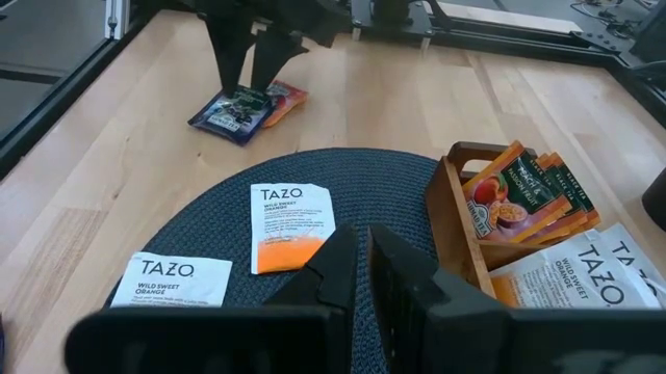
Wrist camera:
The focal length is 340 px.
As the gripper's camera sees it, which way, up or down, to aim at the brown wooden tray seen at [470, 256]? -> down
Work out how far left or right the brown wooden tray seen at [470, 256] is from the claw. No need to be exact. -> right by 8 cm
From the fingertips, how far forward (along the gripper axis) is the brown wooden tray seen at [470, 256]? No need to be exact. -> 9 cm
